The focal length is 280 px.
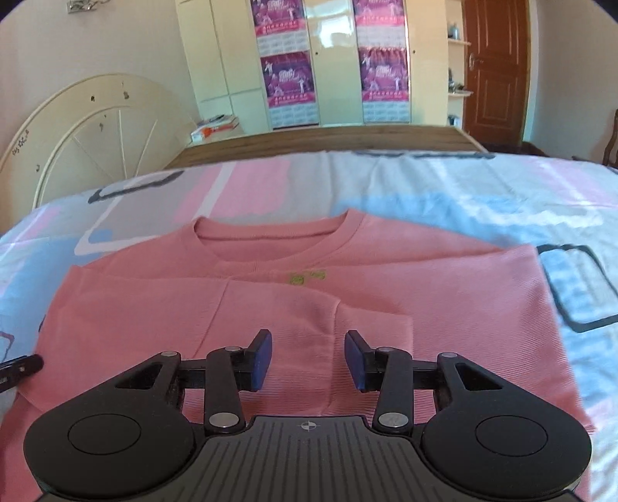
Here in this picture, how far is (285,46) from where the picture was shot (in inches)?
67.65

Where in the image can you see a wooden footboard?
(328, 143)

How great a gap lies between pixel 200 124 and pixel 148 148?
734 millimetres

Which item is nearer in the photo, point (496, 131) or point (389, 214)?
point (389, 214)

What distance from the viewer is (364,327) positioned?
189 millimetres

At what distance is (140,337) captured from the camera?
0.671 feet

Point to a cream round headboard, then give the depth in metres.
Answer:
(97, 139), 1.003 metres

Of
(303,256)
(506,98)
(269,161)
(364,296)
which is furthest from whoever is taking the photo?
(506,98)

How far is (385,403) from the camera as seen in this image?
6.4 centimetres

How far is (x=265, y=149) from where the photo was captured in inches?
62.57

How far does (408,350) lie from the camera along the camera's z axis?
17.1 cm

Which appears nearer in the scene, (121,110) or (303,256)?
(303,256)

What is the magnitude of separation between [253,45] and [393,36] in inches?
42.40

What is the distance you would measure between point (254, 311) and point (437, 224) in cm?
20.3

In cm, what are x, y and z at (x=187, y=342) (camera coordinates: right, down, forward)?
(-8.9, 5.6, 19.7)

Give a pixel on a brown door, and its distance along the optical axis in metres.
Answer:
(494,66), 1.867 metres

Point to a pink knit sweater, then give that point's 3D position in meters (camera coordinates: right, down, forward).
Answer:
[309,294], at (0.002, 0.020, 0.215)

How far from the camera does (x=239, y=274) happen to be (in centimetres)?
24.9

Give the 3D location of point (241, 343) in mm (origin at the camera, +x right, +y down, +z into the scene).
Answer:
(-46, 53, 192)

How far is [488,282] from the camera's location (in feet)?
0.666

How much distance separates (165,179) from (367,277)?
43.1 centimetres
